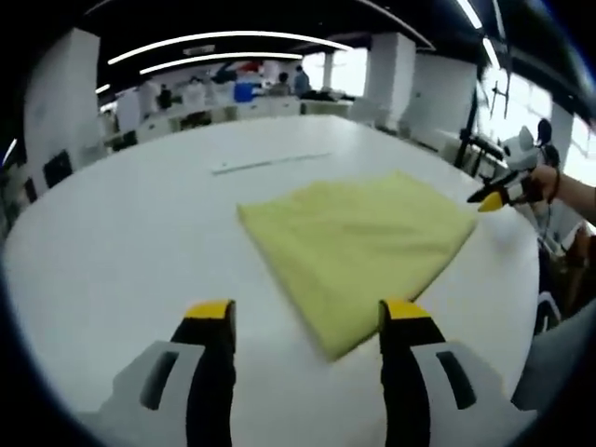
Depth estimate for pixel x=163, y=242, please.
About 20.0 centimetres.
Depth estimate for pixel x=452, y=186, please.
About 39.8 centimetres.
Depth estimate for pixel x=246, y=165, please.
About 38.6 centimetres.
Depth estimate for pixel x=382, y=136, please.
About 73.3 centimetres.
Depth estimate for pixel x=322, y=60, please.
About 455.8 centimetres.
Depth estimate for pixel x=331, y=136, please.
About 62.1 centimetres.
